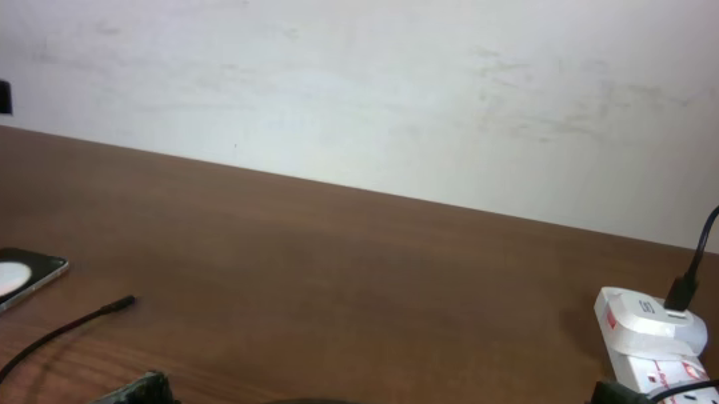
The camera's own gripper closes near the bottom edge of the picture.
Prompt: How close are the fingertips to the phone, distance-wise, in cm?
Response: 43.0 cm from the fingertips.

